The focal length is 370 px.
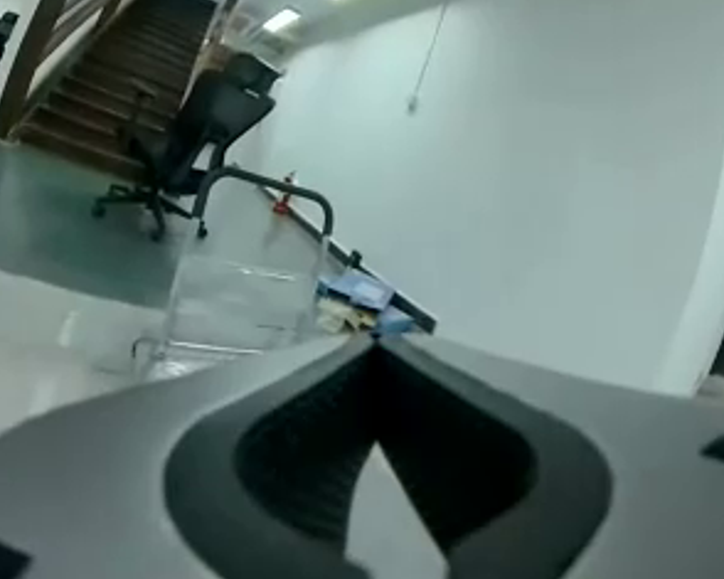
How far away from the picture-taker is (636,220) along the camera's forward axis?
3.964ft

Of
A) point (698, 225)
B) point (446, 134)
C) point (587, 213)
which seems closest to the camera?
point (698, 225)

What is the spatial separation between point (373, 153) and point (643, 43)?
1.931 m

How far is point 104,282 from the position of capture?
4.044 feet

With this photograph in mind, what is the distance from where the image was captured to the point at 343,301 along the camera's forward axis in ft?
5.946

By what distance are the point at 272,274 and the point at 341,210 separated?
1.695m

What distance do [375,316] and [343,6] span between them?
142.67 inches

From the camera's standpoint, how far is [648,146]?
44.85 inches

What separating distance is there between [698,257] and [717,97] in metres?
0.599

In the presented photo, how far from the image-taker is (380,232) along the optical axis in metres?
2.475

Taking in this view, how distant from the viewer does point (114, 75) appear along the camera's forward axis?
2742 mm

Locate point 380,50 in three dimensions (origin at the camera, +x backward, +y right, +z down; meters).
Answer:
(-2.691, 0.145, -1.999)

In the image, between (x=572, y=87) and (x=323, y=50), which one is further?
(x=323, y=50)

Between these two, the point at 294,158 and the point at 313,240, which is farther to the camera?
the point at 294,158

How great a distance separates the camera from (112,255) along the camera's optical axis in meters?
1.428

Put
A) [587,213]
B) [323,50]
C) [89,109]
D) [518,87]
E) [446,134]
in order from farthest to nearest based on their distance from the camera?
[323,50] → [89,109] → [446,134] → [518,87] → [587,213]

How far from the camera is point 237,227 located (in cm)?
264.0

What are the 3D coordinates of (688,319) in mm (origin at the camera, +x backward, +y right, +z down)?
(-1102, 1128, 191)

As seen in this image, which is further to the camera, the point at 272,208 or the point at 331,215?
the point at 272,208

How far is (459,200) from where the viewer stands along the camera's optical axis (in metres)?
1.939

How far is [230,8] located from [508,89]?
3.841m

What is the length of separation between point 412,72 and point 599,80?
1434 mm

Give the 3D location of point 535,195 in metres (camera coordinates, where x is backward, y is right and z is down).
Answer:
(-1.566, 0.797, -0.391)
